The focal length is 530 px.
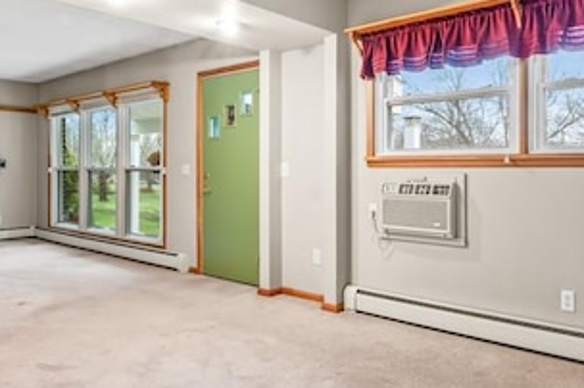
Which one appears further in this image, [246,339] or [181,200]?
[181,200]

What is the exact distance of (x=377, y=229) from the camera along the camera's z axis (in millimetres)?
3961

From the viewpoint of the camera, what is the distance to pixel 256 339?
11.5ft

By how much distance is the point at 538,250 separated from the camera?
10.2 ft

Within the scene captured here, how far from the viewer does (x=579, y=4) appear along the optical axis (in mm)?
2814

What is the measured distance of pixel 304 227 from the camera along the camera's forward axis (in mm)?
4542

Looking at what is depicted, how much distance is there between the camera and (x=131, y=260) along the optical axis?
6682 mm

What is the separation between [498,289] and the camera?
3.29 m

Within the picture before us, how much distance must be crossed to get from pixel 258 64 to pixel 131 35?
1.51m

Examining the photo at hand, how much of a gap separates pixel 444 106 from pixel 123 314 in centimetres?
287

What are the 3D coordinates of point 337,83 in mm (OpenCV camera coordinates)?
(370, -861, 4078)

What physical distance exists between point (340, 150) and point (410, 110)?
0.61 metres

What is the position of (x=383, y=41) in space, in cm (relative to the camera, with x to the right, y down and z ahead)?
(68, -112, 381)

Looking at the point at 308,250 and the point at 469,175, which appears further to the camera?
the point at 308,250

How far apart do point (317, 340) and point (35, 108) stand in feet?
23.4

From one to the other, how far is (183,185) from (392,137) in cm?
288

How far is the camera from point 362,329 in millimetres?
3650

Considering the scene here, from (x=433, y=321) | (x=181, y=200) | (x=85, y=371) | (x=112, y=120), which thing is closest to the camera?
(x=85, y=371)

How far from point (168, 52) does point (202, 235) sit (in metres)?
2.19

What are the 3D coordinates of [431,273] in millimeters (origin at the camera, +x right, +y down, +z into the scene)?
(994, 559, 3637)

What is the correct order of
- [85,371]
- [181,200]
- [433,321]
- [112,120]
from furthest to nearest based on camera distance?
1. [112,120]
2. [181,200]
3. [433,321]
4. [85,371]

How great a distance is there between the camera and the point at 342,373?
9.41 feet
